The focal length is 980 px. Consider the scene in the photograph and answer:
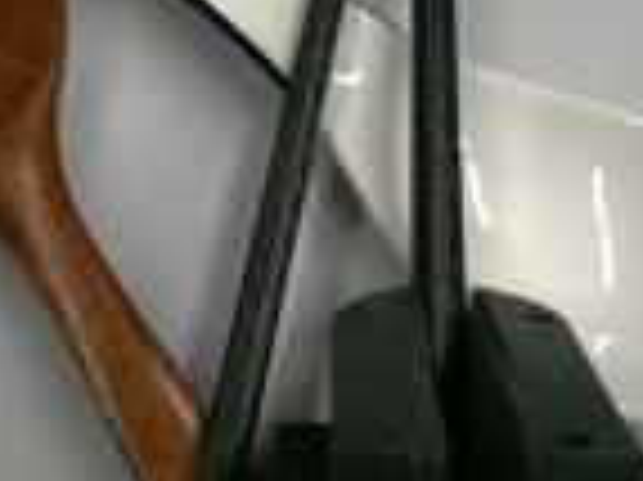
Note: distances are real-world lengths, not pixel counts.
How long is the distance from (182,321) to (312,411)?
0.032m

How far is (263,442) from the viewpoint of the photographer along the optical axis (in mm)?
97

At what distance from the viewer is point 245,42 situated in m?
0.132

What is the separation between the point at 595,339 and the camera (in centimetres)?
10.4

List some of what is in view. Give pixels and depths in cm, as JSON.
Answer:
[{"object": "black chopsticks", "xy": [429, 42], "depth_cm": 12.5}]

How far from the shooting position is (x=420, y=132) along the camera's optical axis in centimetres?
11.0

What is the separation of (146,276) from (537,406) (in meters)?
0.064

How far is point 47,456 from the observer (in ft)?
0.380

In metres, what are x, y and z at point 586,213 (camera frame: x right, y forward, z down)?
(0.034, 0.125, -0.003)

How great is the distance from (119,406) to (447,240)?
41 mm

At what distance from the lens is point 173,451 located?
0.349 ft

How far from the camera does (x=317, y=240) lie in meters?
0.131

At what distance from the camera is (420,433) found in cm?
7.8

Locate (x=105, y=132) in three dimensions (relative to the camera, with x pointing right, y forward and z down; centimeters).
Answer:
(-3.0, 13.8, -1.5)

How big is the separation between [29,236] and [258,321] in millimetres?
36
